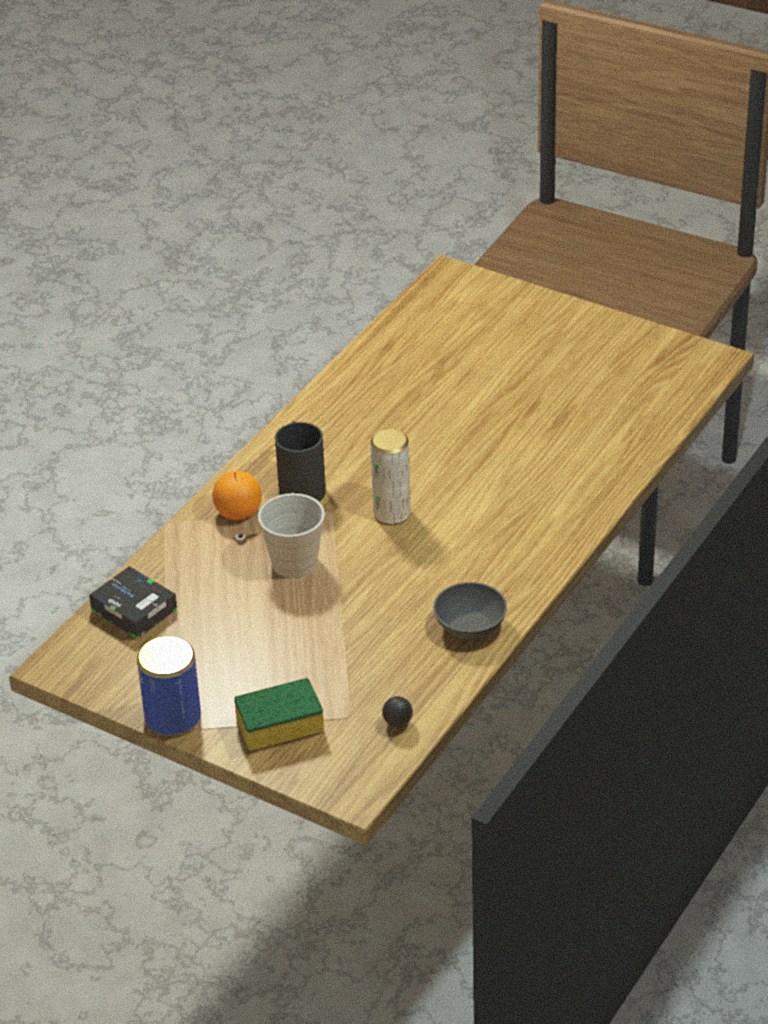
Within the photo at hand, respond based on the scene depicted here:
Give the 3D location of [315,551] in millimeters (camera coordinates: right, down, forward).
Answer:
(-93, 54, 3368)

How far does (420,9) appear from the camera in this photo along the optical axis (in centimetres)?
592.3

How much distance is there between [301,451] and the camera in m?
3.438

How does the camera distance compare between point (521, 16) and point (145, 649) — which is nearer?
point (145, 649)

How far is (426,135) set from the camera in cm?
548.4

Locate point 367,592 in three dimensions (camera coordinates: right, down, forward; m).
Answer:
(-0.022, 0.110, 3.360)

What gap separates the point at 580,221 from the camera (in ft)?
14.356

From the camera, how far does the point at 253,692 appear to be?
315.9 cm

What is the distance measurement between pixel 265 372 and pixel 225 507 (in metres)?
1.408

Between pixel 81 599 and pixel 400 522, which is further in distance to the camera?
pixel 81 599

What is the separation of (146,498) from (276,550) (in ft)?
4.039

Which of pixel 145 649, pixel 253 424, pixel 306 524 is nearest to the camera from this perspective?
pixel 145 649

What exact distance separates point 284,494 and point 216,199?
193.4 cm

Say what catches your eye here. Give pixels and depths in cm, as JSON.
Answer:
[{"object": "cup", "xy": [292, 533], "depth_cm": 341.7}, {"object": "sponge", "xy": [279, 713], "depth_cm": 312.9}]

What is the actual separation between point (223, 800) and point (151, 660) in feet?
2.932

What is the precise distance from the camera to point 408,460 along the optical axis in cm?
341.2

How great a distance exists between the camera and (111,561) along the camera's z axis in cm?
441.2

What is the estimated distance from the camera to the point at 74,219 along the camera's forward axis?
207.30 inches
